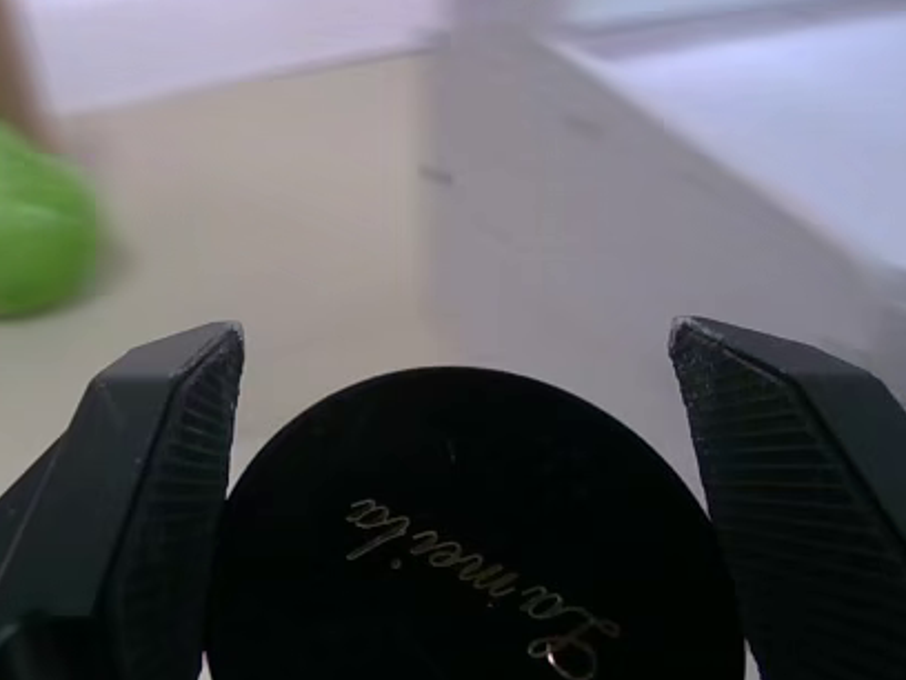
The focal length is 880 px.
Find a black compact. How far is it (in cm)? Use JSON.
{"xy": [474, 581], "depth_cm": 7.8}
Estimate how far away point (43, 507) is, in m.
0.062
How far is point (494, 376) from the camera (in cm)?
9.1
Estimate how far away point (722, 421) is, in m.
0.083
